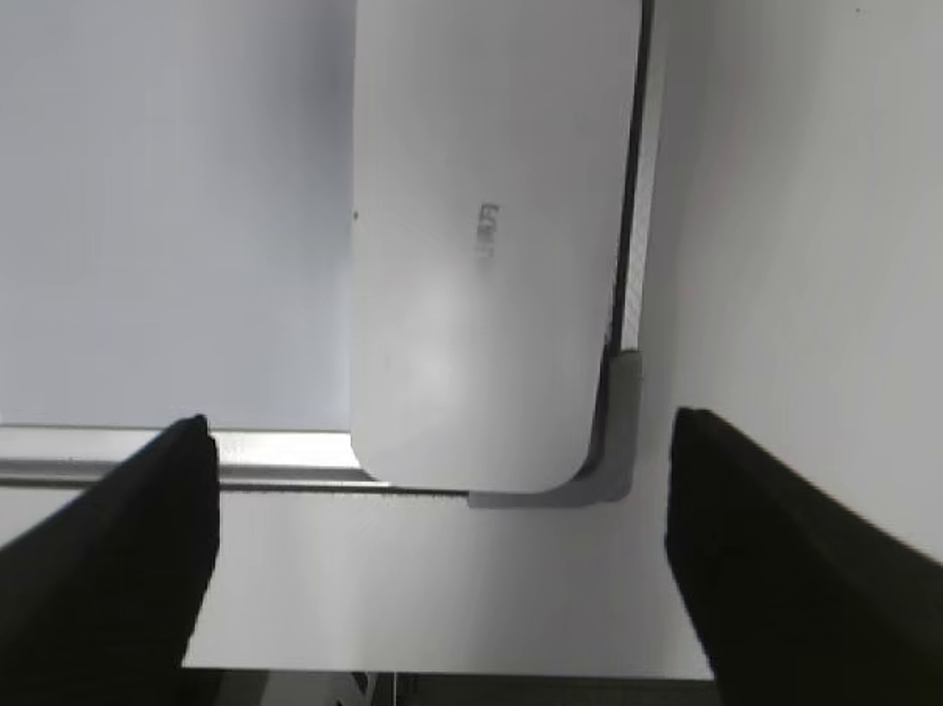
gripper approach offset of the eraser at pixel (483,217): 0.072 m
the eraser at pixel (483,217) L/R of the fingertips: right
